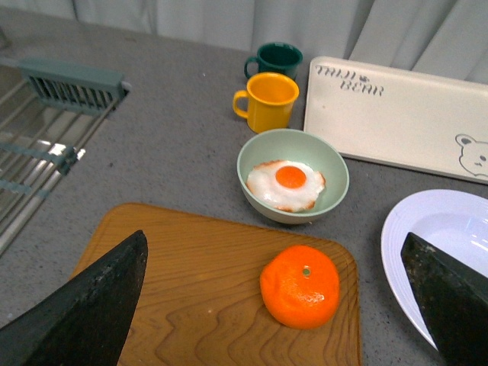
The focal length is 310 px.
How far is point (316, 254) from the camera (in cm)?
28.8
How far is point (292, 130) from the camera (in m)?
0.405
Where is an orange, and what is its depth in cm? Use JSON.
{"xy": [300, 285], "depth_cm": 26.6}
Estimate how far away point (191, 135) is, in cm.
47.3
